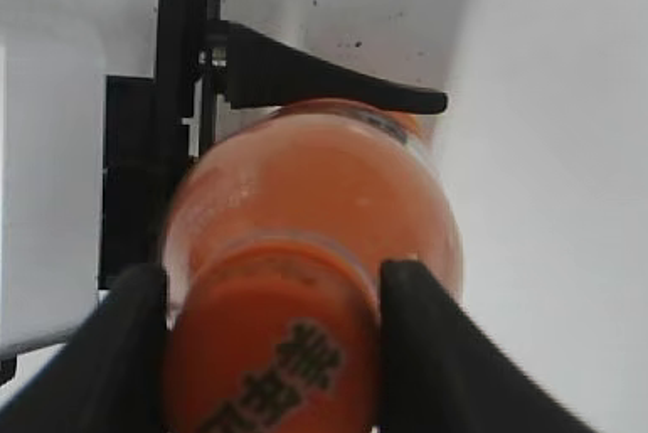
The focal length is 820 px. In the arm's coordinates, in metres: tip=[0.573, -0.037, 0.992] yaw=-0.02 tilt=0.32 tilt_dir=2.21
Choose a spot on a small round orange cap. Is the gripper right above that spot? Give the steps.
Small round orange cap: pixel (273, 390)
Spot straight below the gripper: (277, 323)
Offset right in the image ≈ 0.003 m
Offset up in the image ≈ -0.001 m
Image right, in the arm's axes = (cos(yaw), sin(yaw)) = (cos(-0.02), sin(-0.02)) = (1.000, -0.020)
Image up, in the arm's axes = (-sin(yaw), cos(yaw)) = (0.020, 1.000)
Move = offset right · image right + offset up · image up = 0.003 · (1.000, -0.020) + (-0.001) · (0.020, 1.000) = (0.003, -0.001) m
Target = tip + move = (0.573, -0.037) + (0.003, -0.001) = (0.576, -0.038) m
Length of the move = √(0.003² + (-0.001)²) = 0.003 m
Lined up (within 0.02 m)? 0.003 < 0.02, so yes
